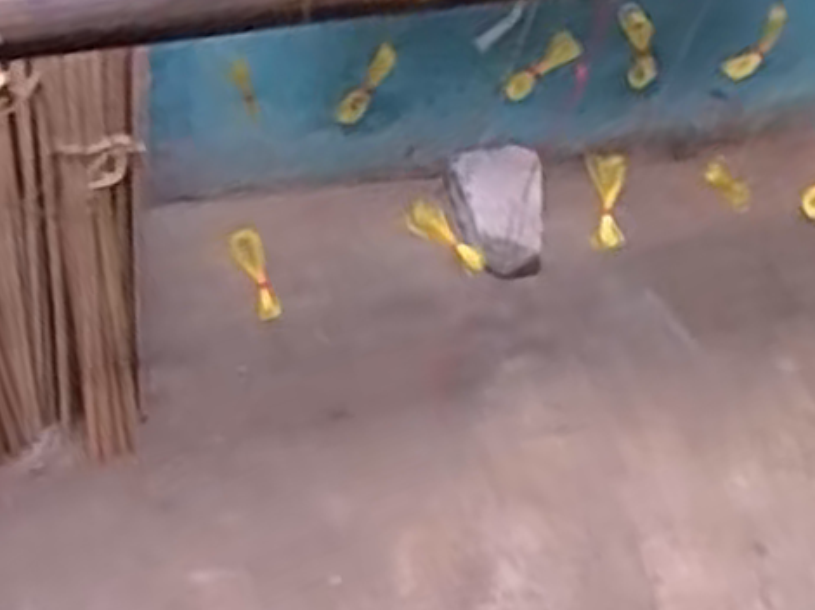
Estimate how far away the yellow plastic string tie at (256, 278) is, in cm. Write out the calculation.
Edge pixels: (240, 228), (268, 322)
Physical size ≈ 9.1 cm
Size in pixels = √((268 − 240)² + (322 − 228)²) = 98 px
Focal length ≈ 1310 px
Distance = focal length × physical size / size in pixels = 1310 × 9.1 / 98 = 121.6 cm
